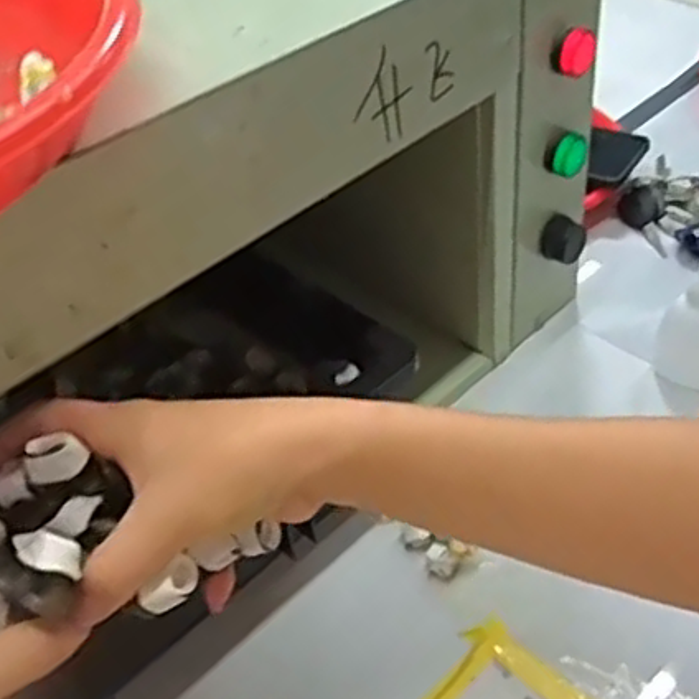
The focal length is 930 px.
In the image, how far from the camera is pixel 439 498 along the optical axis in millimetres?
347

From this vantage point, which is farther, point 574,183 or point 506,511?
point 574,183

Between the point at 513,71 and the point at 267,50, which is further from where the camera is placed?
the point at 513,71

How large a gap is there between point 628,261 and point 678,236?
44 mm

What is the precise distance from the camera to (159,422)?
1.175 ft

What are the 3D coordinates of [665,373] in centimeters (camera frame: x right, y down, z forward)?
(21.4, 1.6, 61.0)

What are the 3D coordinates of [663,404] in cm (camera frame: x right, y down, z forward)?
(21.4, 3.8, 61.3)

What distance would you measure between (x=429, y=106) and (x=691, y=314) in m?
0.236

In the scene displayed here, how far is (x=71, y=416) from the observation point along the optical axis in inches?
14.76

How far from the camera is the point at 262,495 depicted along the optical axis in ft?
1.127

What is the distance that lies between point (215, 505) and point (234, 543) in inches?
1.63

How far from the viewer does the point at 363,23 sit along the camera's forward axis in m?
0.413

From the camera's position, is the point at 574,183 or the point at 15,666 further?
the point at 574,183

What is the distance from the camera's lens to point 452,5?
17.52 inches

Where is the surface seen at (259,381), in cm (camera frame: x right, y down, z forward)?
(-5.4, 2.0, 58.5)

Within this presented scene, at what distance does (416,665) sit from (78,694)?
163 millimetres

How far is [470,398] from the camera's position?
0.709 m

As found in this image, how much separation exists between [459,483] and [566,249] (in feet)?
1.005

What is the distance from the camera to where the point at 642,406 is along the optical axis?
62.4 cm

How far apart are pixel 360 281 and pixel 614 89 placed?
442 mm

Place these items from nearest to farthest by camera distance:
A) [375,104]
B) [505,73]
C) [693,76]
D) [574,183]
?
[375,104] < [505,73] < [574,183] < [693,76]

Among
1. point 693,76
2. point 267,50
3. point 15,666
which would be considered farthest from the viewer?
point 693,76

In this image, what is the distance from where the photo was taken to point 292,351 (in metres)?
0.592
